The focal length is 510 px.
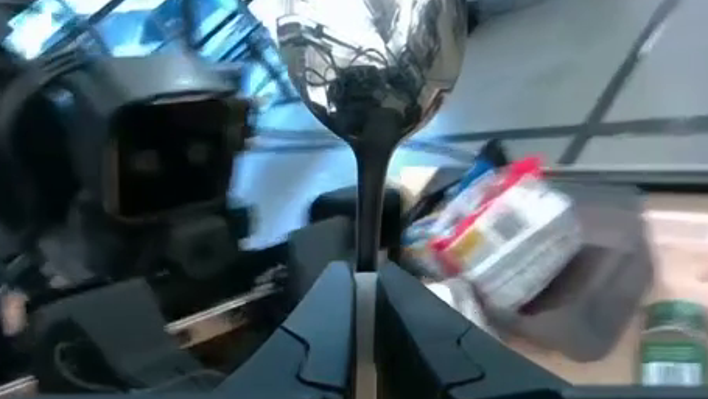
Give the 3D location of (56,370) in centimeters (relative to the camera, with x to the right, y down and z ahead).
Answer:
(-7.4, 4.2, 12.1)

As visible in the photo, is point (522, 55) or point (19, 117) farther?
point (522, 55)

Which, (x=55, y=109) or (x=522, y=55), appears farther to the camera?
(x=522, y=55)

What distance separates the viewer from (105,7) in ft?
13.87

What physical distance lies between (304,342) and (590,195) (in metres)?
0.47

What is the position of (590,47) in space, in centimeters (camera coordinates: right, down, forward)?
(112.7, -72.6, 249.5)

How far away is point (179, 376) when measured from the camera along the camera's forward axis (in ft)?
0.41

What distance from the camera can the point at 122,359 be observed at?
12.1 centimetres

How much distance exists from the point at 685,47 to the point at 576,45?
539 mm

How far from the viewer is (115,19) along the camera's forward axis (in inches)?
168.47

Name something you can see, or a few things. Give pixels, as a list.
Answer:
- spoon [369, 13]

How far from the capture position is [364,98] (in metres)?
0.10

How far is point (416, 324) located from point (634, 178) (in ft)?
1.78

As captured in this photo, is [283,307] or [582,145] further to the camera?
[582,145]

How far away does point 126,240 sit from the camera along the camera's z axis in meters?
0.17

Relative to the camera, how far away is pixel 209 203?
18.1 cm

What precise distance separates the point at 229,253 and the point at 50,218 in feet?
0.26

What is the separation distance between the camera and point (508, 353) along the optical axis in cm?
6.8
